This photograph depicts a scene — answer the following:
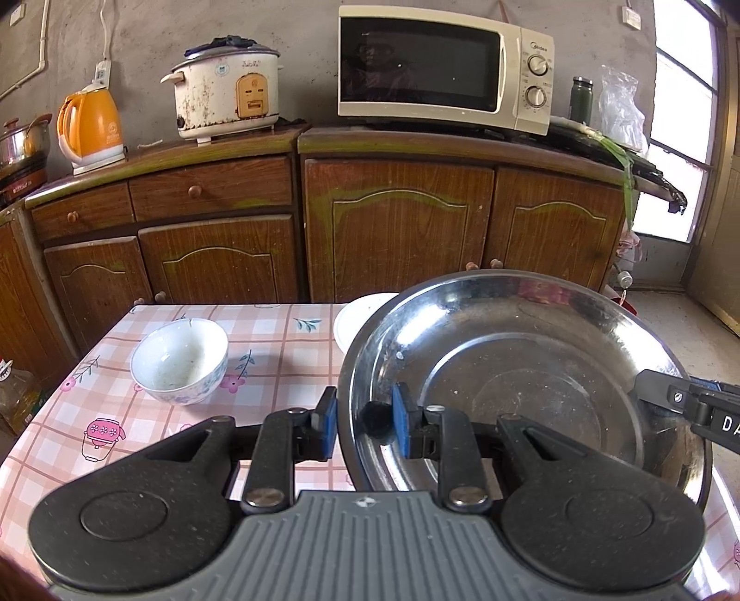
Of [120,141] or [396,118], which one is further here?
[120,141]

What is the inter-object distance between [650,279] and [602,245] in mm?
1400

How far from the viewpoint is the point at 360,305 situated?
476 mm

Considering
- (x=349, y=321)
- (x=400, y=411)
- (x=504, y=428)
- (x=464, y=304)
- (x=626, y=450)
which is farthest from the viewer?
(x=349, y=321)

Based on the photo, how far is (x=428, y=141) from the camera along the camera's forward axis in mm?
569

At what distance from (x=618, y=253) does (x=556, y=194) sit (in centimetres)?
43.2

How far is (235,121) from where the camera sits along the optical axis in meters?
0.653

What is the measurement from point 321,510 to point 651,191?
0.998 meters

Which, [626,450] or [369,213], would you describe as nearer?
[626,450]

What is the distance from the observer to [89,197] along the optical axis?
1.852 ft

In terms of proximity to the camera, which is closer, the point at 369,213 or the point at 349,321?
the point at 349,321

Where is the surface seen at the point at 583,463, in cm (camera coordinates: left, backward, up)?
(-5.1, -6.4, -3.5)

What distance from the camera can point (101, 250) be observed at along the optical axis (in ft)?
2.087

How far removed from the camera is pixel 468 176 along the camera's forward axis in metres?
0.614

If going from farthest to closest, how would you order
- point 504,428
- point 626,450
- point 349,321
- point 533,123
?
point 533,123, point 349,321, point 626,450, point 504,428

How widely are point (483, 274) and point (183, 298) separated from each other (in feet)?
2.394

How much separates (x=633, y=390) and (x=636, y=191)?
0.757m

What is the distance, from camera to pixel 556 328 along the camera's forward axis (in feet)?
0.684

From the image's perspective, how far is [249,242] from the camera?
678 mm

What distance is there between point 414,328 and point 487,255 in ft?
1.893

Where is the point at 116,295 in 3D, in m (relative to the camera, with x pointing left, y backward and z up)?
(0.633, -0.703, 0.051)

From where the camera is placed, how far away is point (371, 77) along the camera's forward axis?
563 millimetres

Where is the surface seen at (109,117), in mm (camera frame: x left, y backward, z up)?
(687, -606, 528)
